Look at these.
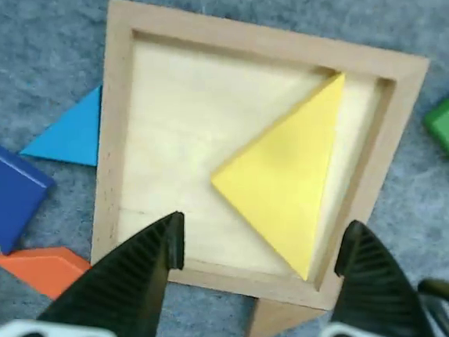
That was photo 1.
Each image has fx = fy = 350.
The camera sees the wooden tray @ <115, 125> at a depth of one hundred forty-seven millimetres.
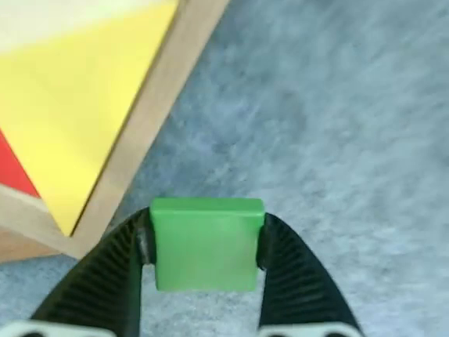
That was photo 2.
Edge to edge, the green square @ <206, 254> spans thirty-four millimetres.
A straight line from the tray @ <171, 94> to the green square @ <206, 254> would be fifty-four millimetres long.
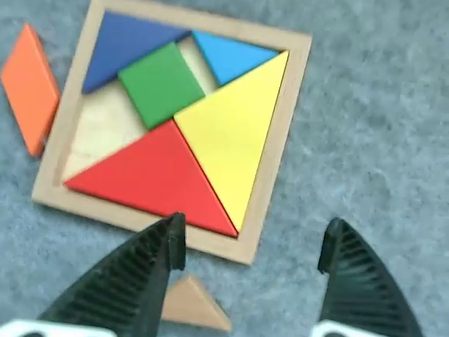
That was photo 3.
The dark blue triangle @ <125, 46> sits one hundred eighty-nine millimetres from the camera.
